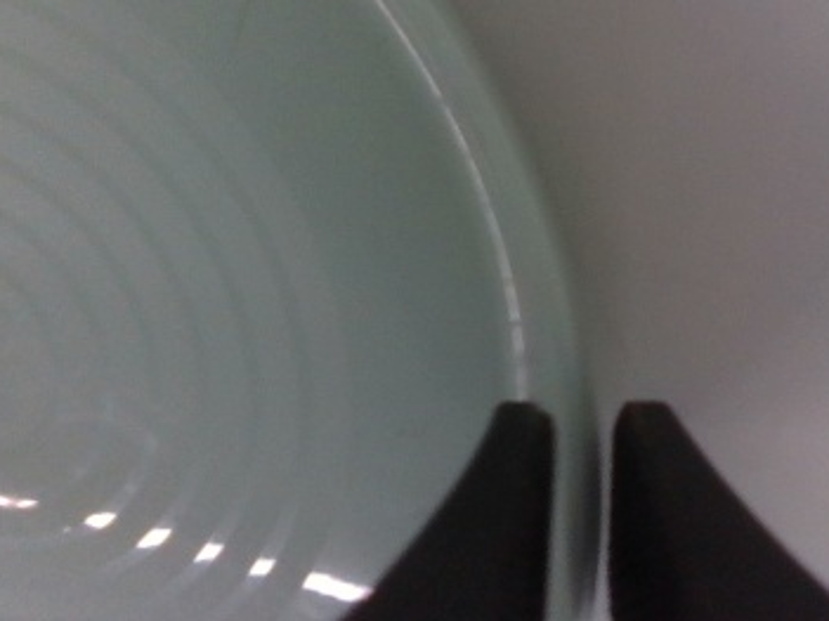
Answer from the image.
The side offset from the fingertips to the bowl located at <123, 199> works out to 58 millimeters to the left.
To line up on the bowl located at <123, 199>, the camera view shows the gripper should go up.
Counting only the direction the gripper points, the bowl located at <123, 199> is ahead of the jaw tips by 30 millimeters.
